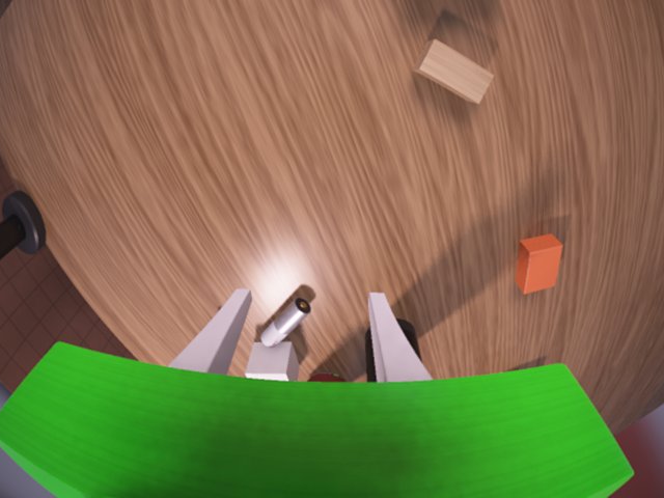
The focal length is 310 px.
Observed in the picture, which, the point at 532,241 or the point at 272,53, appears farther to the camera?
the point at 532,241

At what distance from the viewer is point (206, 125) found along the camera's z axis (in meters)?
0.224

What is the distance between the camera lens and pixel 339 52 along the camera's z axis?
193 millimetres

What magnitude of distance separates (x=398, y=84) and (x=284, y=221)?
0.148 meters

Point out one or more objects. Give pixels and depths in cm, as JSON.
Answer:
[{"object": "battery", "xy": [285, 322], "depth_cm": 30.5}, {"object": "block", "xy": [452, 71], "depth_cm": 17.5}]

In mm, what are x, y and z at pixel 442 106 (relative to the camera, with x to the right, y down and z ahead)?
(84, -109, 210)

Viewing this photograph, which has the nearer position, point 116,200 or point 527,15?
point 527,15

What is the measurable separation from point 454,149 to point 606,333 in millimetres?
416

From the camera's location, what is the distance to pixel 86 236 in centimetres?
28.6

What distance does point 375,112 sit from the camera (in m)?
0.216

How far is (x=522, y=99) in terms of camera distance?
0.198 m

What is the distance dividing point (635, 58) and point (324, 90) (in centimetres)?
31.1

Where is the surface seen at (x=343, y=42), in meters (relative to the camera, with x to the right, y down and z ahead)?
(0.008, -0.149, 0.189)

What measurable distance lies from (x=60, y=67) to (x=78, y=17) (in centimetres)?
5.4

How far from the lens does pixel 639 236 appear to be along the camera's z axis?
252 mm

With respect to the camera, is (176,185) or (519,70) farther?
(176,185)

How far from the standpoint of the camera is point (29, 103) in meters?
0.199

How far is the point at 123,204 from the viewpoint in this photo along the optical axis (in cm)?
26.4
